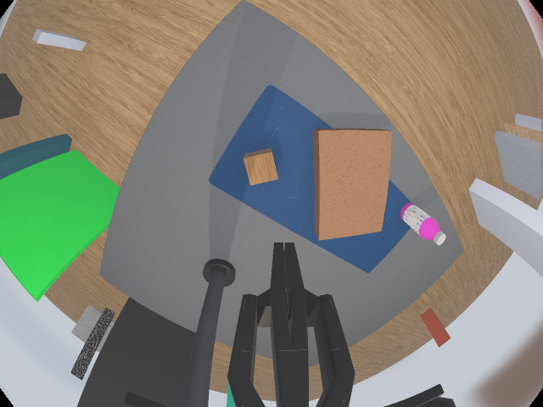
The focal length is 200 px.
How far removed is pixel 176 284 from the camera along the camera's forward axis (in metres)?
0.557

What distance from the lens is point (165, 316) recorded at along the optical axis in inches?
24.95

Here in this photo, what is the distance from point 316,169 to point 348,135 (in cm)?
9.7

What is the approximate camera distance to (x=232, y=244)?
50.0 cm

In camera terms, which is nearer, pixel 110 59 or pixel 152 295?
pixel 152 295

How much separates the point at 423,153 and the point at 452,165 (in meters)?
0.384

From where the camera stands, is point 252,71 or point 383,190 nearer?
point 252,71

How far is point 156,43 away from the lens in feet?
2.613

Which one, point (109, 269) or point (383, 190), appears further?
point (109, 269)

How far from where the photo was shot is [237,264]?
527 mm

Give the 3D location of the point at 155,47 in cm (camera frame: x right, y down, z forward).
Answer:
(-67.4, -90.6, 80.8)

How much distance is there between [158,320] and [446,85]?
277.5 centimetres

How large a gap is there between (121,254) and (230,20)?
69.7 cm

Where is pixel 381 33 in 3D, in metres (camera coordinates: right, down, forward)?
(0.668, -1.034, 0.805)

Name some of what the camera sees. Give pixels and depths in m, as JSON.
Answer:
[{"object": "box", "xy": [350, 181], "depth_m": 0.393}, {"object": "bottle", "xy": [422, 223], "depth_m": 0.393}, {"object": "cube", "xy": [260, 166], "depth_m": 0.368}]

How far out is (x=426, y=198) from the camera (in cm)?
47.1

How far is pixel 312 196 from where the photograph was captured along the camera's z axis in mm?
453

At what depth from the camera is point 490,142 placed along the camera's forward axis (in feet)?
3.479
